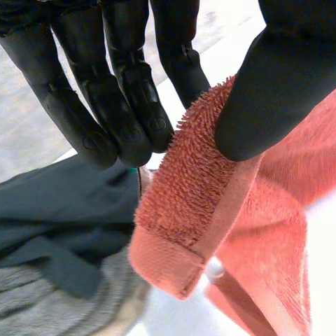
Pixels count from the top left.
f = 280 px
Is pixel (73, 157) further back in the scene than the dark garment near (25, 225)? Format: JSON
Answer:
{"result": true}
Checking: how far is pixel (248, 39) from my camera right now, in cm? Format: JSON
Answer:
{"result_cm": 69.5}
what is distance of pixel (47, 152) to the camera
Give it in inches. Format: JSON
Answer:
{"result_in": 26.7}
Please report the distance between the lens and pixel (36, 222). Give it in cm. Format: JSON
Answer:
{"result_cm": 25.6}
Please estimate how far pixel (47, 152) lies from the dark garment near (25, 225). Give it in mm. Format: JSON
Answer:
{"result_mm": 466}
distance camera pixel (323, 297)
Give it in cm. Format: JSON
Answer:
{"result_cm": 24.6}
